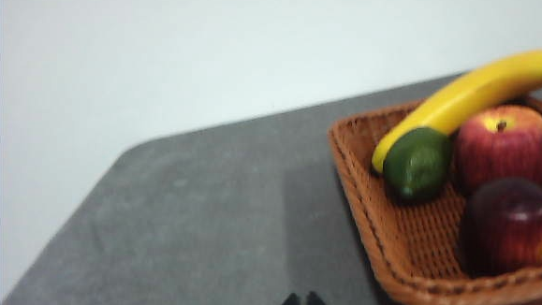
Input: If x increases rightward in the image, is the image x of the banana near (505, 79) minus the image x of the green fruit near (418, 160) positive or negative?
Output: positive
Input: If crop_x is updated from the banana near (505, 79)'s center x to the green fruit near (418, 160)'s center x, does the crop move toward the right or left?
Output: left
